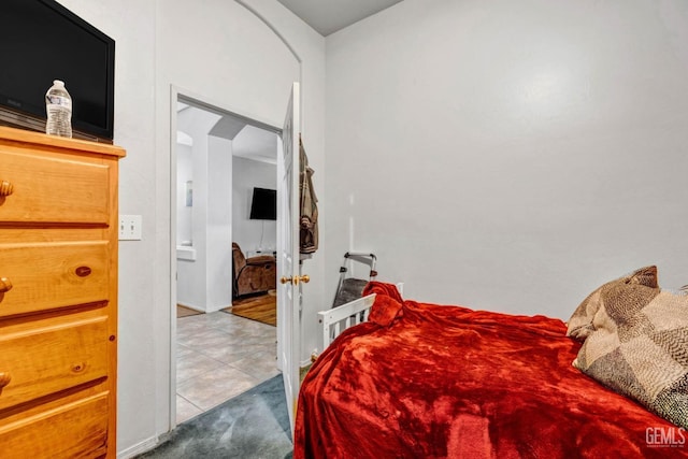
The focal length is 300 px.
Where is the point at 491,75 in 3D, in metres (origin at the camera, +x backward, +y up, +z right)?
(-2.15, 1.09, 1.05)

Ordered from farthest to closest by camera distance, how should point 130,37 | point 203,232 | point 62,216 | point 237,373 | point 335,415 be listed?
point 203,232
point 237,373
point 130,37
point 335,415
point 62,216

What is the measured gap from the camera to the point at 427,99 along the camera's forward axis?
2.41 m

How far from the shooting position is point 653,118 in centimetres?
168

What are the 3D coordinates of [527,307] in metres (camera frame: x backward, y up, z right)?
(-2.03, -0.53, 1.23)

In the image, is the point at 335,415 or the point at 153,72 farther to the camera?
the point at 153,72

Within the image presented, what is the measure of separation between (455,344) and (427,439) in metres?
0.60

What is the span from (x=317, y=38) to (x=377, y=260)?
88.2 inches

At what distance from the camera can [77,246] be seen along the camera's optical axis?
38.5 inches

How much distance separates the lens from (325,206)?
3010 mm

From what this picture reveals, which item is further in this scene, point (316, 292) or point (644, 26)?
point (316, 292)

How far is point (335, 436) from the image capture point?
1184mm

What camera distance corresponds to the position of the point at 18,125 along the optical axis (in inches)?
45.9

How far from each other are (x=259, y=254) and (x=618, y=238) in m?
5.86

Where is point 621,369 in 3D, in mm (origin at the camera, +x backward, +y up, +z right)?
(-1052, -488, 970)

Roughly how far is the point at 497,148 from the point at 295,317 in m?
1.79

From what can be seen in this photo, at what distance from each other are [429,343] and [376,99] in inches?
81.7

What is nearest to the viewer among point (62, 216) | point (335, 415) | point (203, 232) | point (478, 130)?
point (62, 216)

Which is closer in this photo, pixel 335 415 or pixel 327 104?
pixel 335 415

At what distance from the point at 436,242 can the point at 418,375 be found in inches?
52.8

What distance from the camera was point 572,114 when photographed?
74.0 inches

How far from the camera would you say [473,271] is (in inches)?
87.4

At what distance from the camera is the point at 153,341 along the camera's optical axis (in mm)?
1768
